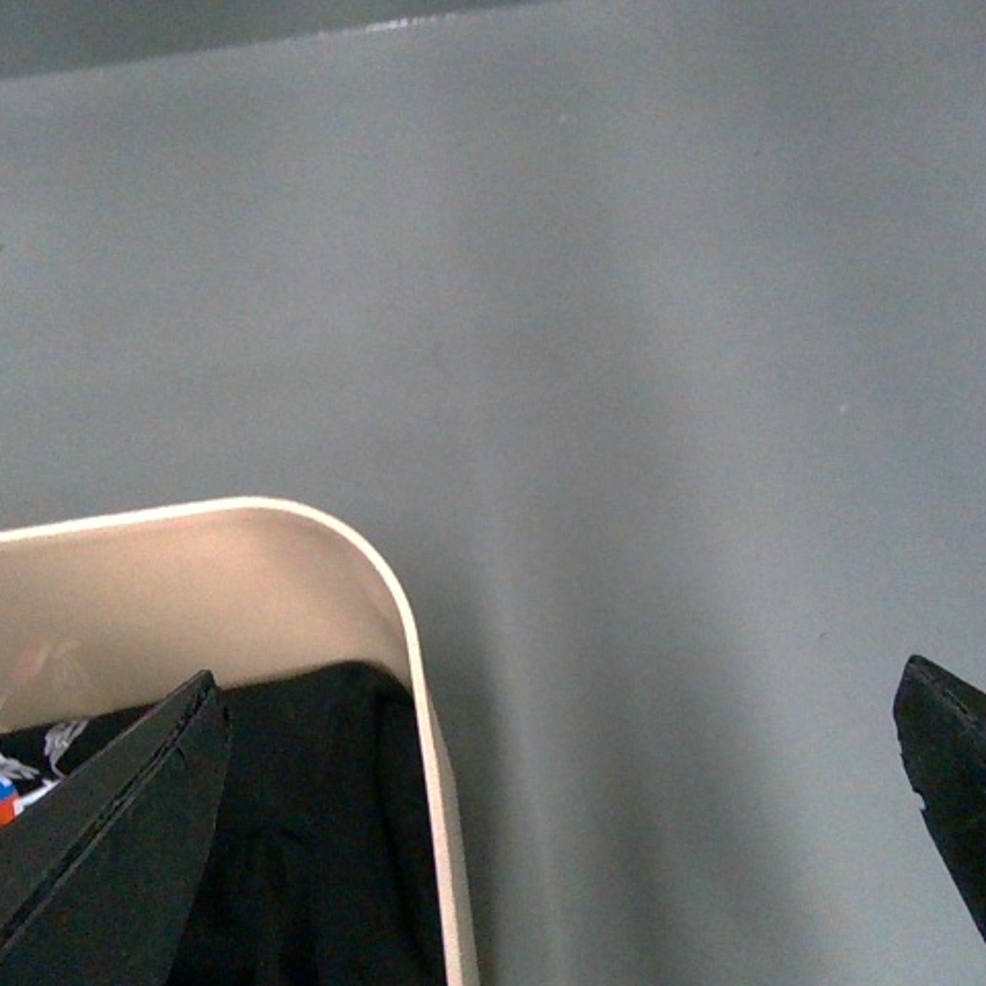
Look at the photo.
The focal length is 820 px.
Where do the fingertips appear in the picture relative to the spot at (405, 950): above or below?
In the picture, the fingertips are above the spot at (405, 950).
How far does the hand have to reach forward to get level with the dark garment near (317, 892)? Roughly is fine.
Looks like 114 mm.
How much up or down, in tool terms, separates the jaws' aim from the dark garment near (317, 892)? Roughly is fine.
Estimate: 209 mm down.
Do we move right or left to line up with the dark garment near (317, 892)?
From what I can see, left.
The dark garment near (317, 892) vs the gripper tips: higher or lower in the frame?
In the frame, the dark garment near (317, 892) appears lower than the gripper tips.
